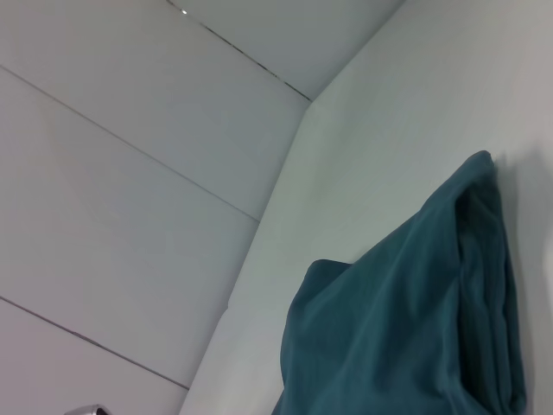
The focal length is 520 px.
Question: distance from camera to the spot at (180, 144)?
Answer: 112.5 cm.

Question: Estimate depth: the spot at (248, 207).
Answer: 114.9 cm.

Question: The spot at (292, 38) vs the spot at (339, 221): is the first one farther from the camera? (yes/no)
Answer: Yes.

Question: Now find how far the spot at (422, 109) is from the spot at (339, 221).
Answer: 18.1 cm.

